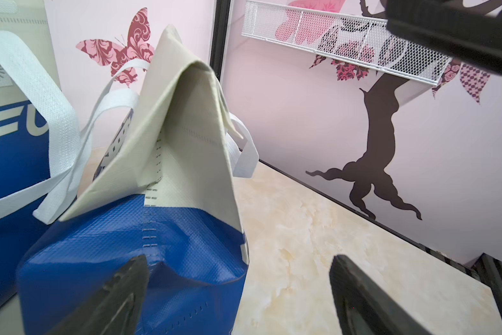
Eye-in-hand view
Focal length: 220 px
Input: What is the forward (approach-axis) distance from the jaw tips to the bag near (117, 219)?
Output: Around 19 mm to go.
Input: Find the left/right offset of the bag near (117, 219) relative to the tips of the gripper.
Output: 60 mm to the left or so.
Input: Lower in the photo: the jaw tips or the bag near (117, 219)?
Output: In the photo, the jaw tips appear lower than the bag near (117, 219).
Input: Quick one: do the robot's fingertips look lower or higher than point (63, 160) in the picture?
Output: The robot's fingertips are lower in the picture.
